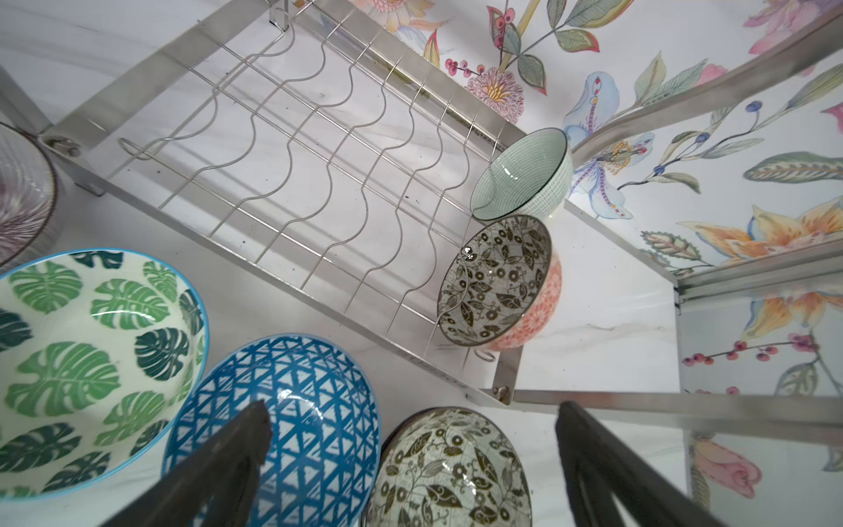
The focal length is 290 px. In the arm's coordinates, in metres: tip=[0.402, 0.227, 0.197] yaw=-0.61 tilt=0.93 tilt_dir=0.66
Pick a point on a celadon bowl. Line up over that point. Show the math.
Celadon bowl: pixel (519, 176)
Spot straight below the gripper: (335, 400)
Gap right in the image ~ 0.180 m
Gap up in the image ~ 0.211 m
Image right, in the arm's axes = (cos(yaw), sin(yaw)) = (cos(-0.61), sin(-0.61)) = (0.820, -0.573)
Image up, in the arm's axes = (-sin(yaw), cos(yaw)) = (0.573, 0.820)
Move = gap right * image right + gap up * image up = 0.180 * (0.820, -0.573) + 0.211 * (0.573, 0.820) = (0.269, 0.070) m
Goal = tip + move = (0.402, 0.227) + (0.269, 0.070) = (0.671, 0.297) m
Length of the move = sqrt(0.269**2 + 0.070**2) = 0.278 m
Lined up already (within 0.02 m)? 0.278 >= 0.02, so no
